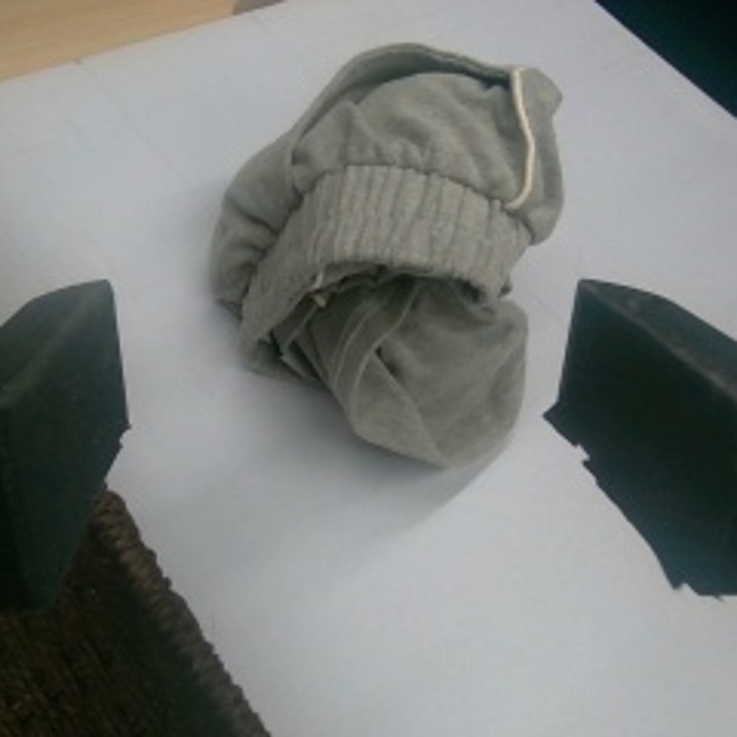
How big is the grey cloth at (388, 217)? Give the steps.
True span ≈ 15.0 cm
Opposite edges: (347, 417), (423, 47)
Apparent span = √((423 - 347)² + (417 - 47)²) = 378 px
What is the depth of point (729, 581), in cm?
7.7
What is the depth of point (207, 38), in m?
0.405
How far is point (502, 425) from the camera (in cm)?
29.9
